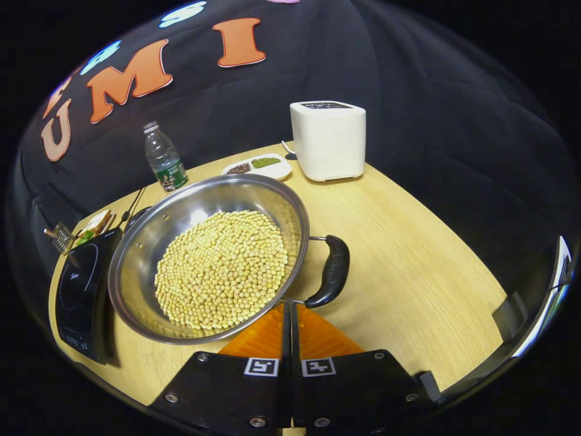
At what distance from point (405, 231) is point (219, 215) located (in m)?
0.274

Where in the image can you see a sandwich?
(96,225)

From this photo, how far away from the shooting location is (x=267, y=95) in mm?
528

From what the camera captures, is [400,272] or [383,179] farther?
[383,179]

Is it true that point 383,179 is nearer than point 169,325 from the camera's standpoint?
No

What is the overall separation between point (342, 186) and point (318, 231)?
133 millimetres

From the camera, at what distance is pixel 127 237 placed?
0.688 feet

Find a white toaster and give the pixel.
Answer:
(328, 138)

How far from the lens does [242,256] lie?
0.223 meters

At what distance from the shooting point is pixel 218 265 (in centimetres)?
21.5

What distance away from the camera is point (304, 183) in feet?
1.238

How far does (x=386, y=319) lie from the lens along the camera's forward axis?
0.494 feet

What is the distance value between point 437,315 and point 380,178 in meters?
0.303

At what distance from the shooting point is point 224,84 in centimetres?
45.5

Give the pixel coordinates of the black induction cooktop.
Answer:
(79, 291)

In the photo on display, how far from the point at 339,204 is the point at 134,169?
731mm

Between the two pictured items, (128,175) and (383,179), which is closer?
(383,179)

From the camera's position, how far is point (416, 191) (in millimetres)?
660

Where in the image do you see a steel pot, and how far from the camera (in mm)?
(143, 254), 222 mm

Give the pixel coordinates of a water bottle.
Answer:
(164, 158)

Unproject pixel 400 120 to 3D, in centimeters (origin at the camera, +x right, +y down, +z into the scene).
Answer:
(43.1, -43.9, 58.2)

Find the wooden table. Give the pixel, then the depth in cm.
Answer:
[415,272], 18.5 cm

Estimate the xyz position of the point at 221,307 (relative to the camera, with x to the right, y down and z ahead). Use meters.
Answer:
(-0.071, 0.104, 0.171)
